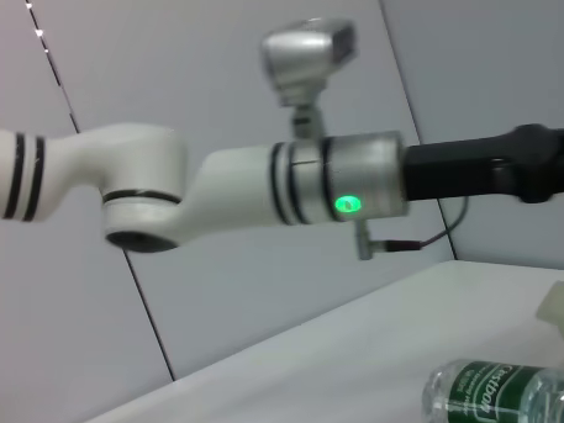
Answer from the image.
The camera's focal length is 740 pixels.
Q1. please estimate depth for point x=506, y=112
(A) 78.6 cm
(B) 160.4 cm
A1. (A)

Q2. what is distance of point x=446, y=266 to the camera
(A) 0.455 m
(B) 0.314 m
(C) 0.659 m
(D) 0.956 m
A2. (D)

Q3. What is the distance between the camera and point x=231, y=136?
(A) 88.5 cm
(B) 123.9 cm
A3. (A)

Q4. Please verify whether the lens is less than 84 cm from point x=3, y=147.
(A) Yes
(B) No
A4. (A)

